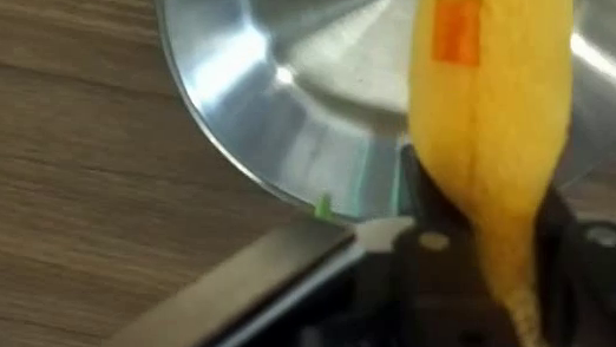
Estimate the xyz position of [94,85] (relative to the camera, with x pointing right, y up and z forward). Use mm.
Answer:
(-67, 28, 275)

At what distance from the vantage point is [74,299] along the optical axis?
12.52 inches

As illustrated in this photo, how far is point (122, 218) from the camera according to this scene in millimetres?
299

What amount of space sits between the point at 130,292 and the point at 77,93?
7.8 cm

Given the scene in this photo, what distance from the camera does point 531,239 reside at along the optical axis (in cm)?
14.4

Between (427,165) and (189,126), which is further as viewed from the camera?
(189,126)

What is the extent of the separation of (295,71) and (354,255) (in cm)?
14.5

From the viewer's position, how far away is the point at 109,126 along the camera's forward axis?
282 mm

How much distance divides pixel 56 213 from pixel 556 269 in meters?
0.21

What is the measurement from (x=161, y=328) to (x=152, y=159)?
186mm

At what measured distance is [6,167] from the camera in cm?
29.3

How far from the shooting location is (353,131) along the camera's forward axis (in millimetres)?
267

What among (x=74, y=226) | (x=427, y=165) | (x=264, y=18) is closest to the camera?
(x=427, y=165)

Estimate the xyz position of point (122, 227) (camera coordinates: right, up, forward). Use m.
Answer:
(-0.064, -0.018, 0.301)

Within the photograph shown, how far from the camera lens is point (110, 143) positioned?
0.935ft

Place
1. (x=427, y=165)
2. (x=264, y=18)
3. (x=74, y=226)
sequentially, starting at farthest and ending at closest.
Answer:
(x=74, y=226) > (x=264, y=18) > (x=427, y=165)

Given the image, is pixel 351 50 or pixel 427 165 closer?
pixel 427 165

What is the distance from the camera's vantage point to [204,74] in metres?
0.25

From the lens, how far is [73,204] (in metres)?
0.30

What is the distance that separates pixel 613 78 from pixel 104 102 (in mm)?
155

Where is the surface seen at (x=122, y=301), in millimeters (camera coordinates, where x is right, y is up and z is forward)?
(-66, -45, 317)

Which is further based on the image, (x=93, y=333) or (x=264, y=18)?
(x=93, y=333)
